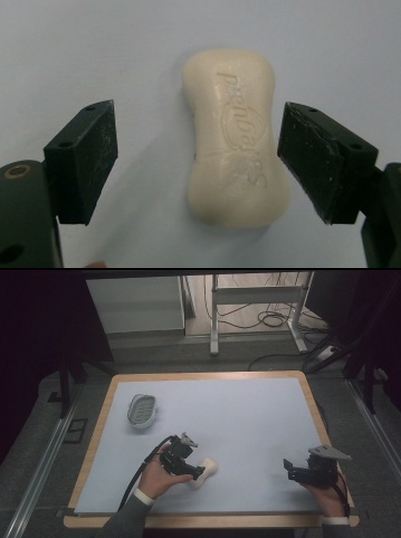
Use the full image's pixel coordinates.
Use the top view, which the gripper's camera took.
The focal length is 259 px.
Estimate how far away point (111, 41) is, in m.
0.165
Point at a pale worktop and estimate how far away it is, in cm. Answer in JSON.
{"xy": [19, 42], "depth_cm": 16.0}
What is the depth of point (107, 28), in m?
0.166
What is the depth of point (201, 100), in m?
0.133
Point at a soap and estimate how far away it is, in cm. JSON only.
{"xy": [235, 139], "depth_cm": 12.4}
